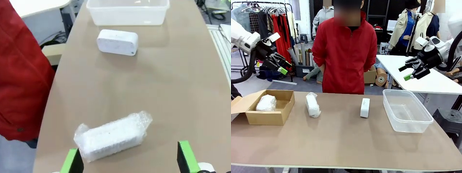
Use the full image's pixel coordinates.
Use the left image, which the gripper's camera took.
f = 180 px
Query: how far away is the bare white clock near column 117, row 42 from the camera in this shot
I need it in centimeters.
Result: 56 cm
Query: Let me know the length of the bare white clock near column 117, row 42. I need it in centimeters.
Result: 14 cm
